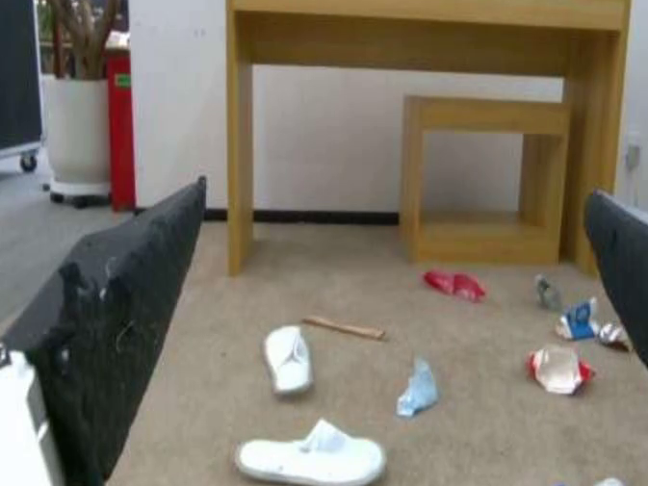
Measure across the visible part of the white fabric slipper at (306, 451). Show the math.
Actual span ≈ 25.7 cm
Edges: (244, 443), (384, 463)
Span in pixels = sqrt((384 - 244)^2 + (463 - 443)^2) = 141 px
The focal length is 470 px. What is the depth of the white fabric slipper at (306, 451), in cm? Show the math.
Depth = focal length * actual span / span in pixels = 470 * 25.7 / 141 = 85.7 cm
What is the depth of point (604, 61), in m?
1.682
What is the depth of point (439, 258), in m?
1.797
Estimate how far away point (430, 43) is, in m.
1.833
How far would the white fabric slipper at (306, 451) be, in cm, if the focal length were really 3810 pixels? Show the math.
Depth = focal length * actual span / span in pixels = 3810 * 25.7 / 141 = 694.4 cm
